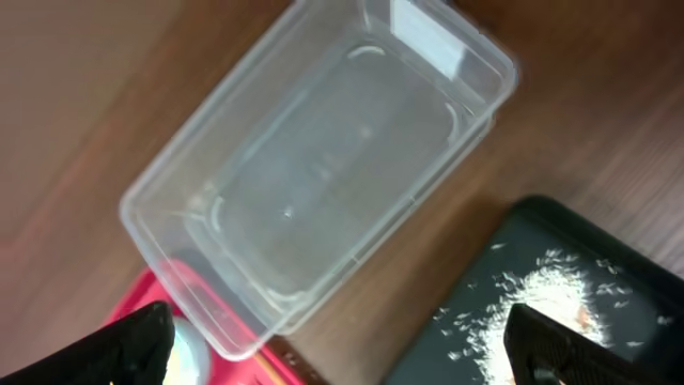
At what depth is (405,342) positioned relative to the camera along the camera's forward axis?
1.108 ft

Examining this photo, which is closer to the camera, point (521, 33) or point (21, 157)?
point (521, 33)

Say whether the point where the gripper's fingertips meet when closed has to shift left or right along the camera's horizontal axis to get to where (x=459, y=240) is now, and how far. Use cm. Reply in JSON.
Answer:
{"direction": "right", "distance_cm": 11.7}

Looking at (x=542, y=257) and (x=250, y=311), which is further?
(x=250, y=311)

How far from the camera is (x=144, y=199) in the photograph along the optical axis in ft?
1.064

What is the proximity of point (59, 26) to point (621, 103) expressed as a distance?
71.0cm

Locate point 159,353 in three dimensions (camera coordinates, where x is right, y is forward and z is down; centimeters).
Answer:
(-4.6, 8.8, 4.2)

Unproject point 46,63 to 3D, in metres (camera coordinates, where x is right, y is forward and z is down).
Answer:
(-0.425, 0.499, -0.186)

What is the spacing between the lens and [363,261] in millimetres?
357

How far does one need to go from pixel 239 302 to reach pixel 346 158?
0.192 metres

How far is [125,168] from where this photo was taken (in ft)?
1.462

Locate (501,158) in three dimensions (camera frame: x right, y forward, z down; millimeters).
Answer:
(158, 335, -32)

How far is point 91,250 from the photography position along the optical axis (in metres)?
0.444

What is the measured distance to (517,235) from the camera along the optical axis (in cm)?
32.2

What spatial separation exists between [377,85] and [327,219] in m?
0.154

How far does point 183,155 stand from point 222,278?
143mm

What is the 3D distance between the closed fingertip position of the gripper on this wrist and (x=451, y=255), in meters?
0.267

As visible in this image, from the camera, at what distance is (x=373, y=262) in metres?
0.355

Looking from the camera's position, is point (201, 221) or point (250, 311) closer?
point (250, 311)

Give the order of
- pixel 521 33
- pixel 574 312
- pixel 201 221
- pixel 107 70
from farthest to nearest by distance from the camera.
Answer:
pixel 107 70, pixel 201 221, pixel 521 33, pixel 574 312

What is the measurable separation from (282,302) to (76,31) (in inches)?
19.08

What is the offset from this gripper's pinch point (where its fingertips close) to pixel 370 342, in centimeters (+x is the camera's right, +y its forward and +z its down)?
(3.2, 25.1, 11.6)

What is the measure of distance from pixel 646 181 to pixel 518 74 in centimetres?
14.7

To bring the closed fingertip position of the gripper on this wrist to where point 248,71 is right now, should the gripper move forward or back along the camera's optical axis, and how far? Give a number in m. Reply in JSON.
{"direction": "forward", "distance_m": 0.212}

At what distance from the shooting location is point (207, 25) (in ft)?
1.435

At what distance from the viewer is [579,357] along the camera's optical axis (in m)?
0.067

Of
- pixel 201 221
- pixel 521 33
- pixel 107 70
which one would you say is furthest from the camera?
pixel 107 70
